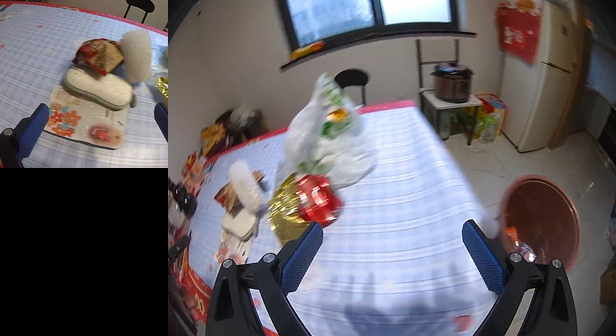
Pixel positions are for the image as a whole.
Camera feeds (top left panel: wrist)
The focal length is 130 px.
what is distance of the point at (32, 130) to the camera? 8.6 cm
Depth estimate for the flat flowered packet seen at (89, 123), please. 24.5 cm
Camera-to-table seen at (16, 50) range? 35.5 cm
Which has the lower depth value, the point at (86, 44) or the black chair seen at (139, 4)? the point at (86, 44)
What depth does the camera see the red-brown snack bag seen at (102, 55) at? 27.1 cm
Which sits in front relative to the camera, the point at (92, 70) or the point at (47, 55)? the point at (92, 70)
